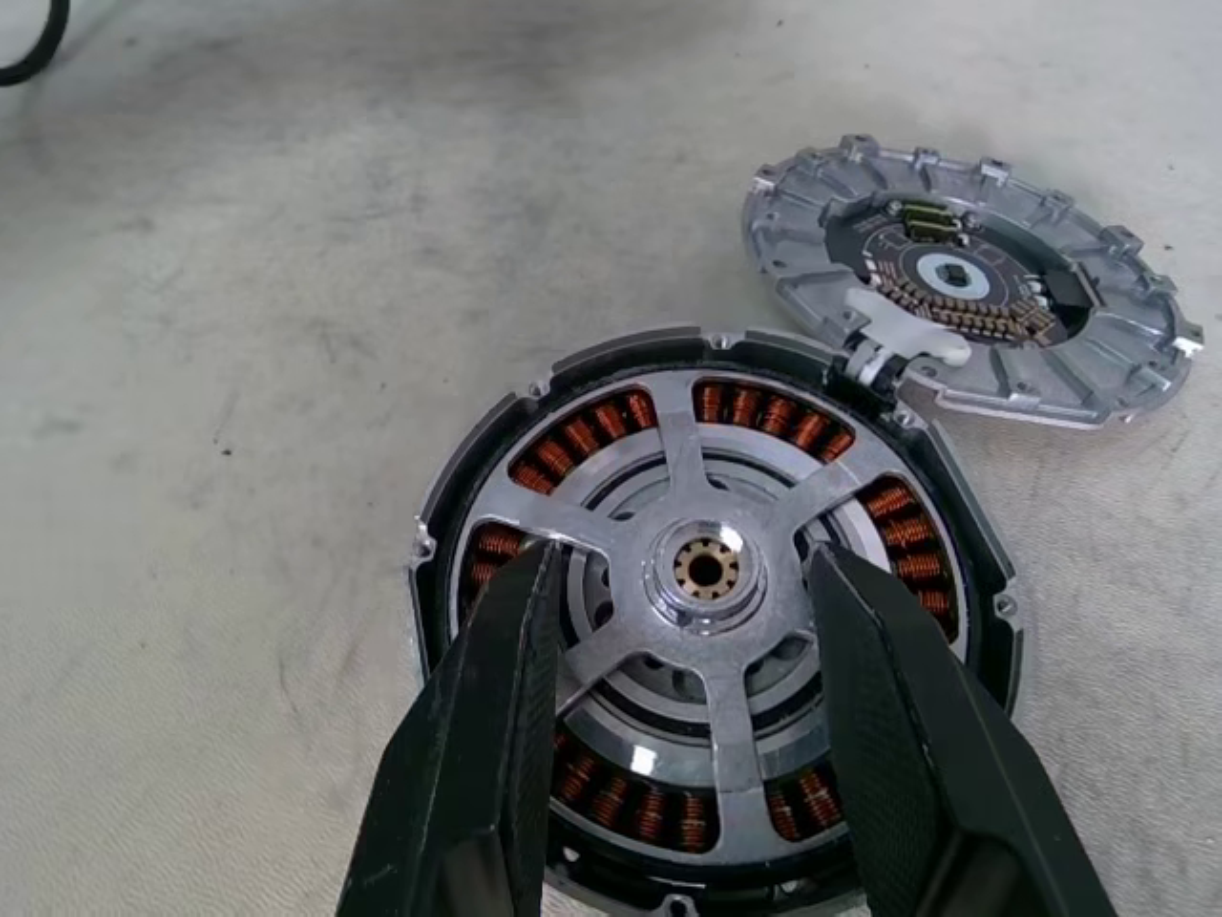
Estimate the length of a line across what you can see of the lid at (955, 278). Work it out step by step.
Physical size ≈ 9.0 cm
Opposite edges: (745, 215), (1195, 351)
Size in pixels = sqrt((1195 - 745)^2 + (351 - 215)^2) = 470 px
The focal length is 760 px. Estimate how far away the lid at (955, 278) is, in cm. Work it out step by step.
Depth = focal length * physical size / size in pixels = 760 * 9.0 / 470 = 14.6 cm
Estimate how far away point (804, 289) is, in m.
0.14
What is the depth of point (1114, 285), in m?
0.15
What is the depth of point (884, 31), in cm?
22.2
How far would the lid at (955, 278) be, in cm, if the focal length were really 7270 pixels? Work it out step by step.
Depth = focal length * physical size / size in pixels = 7270 * 9.0 / 470 = 139.2 cm
